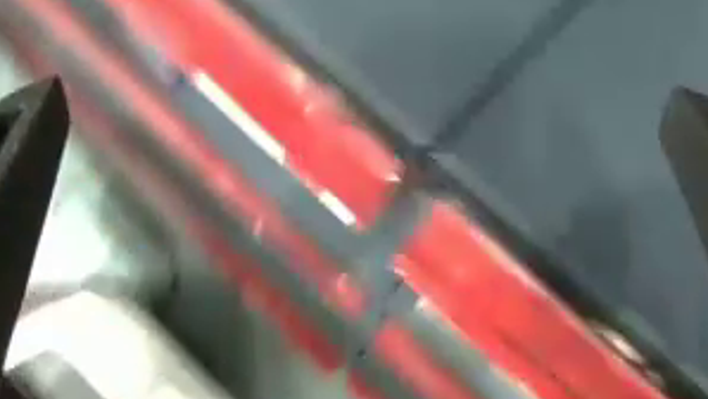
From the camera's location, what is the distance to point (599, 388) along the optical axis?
25.2 centimetres

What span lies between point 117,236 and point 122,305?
0.851 feet

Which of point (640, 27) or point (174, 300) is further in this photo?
point (174, 300)

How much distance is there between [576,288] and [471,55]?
0.083 meters

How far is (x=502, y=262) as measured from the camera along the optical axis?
25.0 cm

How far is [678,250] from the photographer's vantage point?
0.251 meters

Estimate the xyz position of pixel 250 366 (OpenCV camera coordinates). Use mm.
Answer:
(-159, 251, 1214)

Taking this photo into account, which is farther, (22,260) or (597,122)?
(597,122)

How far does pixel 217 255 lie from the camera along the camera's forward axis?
1243mm

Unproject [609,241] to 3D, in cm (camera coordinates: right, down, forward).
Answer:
(7.9, 1.2, 25.1)

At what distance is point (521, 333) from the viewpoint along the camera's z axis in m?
0.260

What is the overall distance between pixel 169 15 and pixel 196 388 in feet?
2.607

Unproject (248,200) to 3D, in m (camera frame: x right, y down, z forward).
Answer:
(-0.098, 0.000, 0.724)

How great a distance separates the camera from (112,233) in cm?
126.6

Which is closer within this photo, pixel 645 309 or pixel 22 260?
pixel 22 260

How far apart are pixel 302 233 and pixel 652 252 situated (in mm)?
466

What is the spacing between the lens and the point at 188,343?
1222mm

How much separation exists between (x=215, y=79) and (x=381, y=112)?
74 mm

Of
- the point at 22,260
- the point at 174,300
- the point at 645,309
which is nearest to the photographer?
the point at 22,260

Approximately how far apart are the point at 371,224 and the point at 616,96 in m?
0.093

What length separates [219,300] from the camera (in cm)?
123.4

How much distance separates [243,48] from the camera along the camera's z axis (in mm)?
272

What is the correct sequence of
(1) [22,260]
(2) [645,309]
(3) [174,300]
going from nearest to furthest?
(1) [22,260] < (2) [645,309] < (3) [174,300]
